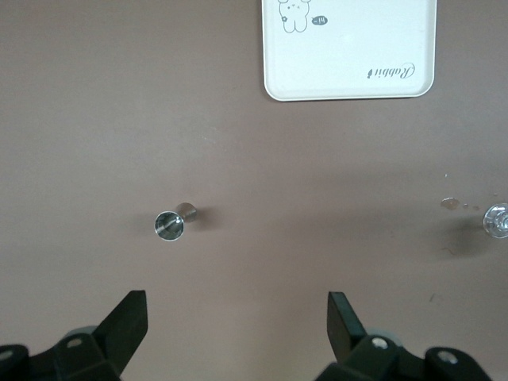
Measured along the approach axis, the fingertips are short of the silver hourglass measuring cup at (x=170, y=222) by thirty-two centimetres.
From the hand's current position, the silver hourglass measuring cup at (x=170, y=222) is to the left.
